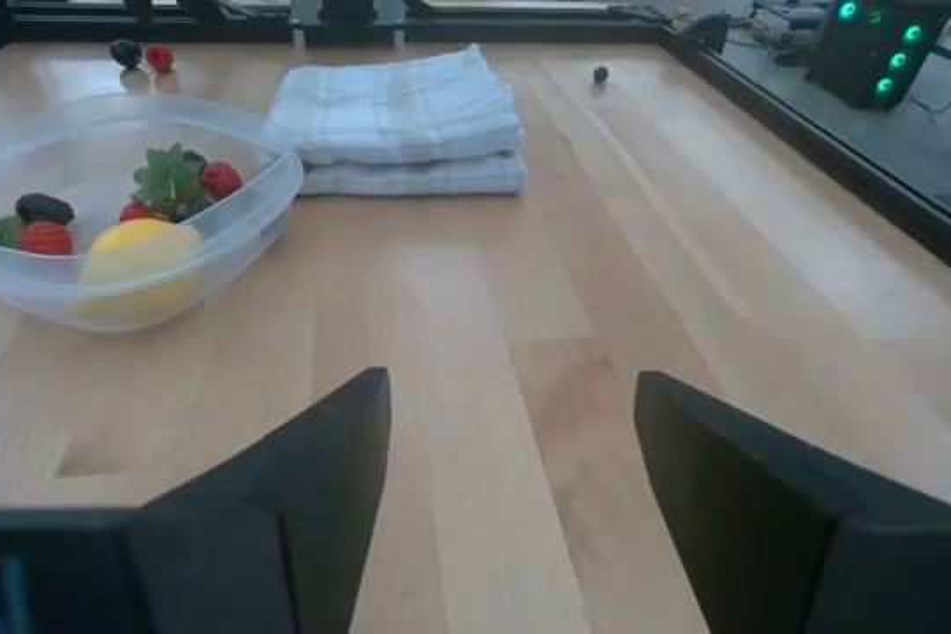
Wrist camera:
### What is the forward (approach-axis) distance from the jaw tips to the container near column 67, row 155? I need it in inches. Roughly is fine.
10 in

### In the wrist camera's image, what's the vertical gap between the white-and-grey checked cloth near column 420, row 111 and the gripper's pointing direction? I need it in inches. Roughly is fine.
up 2 in

### From fingertips to the yellow lemon near column 115, row 263, what's the distance? I need it in inches. Roughly is fine.
8 in

### What horizontal-and-vertical displacement aligns the gripper with the container? I need it in inches. Roughly is fine.
left 10 in, up 1 in

